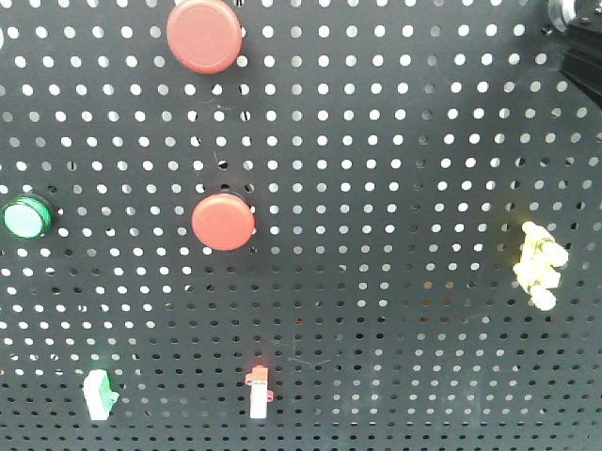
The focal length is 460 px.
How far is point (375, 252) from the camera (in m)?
0.323
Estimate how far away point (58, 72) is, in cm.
26.9
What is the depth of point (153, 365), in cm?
36.7
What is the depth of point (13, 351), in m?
0.361
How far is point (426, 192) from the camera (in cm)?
30.5
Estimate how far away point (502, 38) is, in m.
0.267
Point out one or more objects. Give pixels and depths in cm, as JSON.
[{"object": "green round push button", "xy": [23, 217], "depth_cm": 29.4}]
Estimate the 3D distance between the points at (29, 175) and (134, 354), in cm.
15.6
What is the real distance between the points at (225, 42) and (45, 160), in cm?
14.3
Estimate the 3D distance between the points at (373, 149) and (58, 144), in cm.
19.7
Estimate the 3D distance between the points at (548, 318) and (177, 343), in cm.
28.6
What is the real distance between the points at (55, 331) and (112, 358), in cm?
4.7
